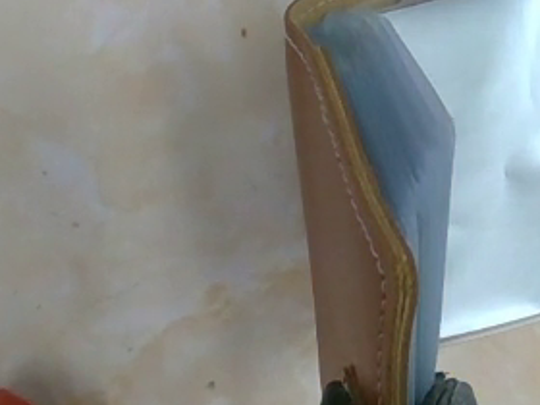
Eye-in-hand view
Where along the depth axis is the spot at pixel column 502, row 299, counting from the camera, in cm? 20.0
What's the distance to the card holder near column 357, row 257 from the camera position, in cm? 11.5
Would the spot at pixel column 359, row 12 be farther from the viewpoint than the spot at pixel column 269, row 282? no
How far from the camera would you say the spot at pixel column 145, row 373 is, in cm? 23.3
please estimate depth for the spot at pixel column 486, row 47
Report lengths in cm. 17.1
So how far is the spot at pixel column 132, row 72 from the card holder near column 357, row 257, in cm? 15.1
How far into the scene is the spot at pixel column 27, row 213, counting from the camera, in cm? 23.4
